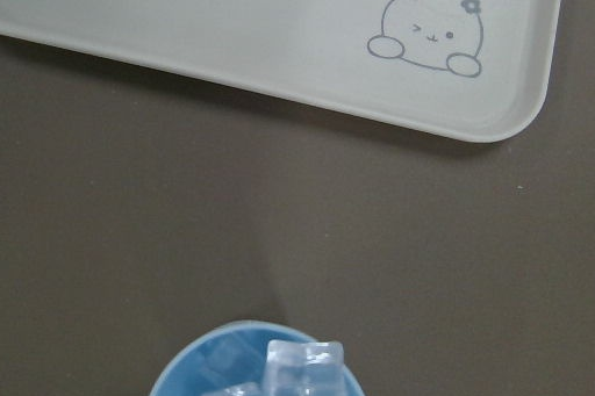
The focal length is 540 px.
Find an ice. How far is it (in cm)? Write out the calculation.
Position in the image: (303, 376)
Edge pixels: (263, 386), (345, 390)
Span in pixels = √((345 − 263)² + (390 − 386)²) = 82 px
True span ≈ 2.9 cm
Distance from the camera = focal length × true span ÷ span in pixels = 540 × 2.9 ÷ 82 = 19.1 cm
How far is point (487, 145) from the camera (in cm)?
27.4
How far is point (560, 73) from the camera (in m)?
0.279
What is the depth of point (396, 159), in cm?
27.2
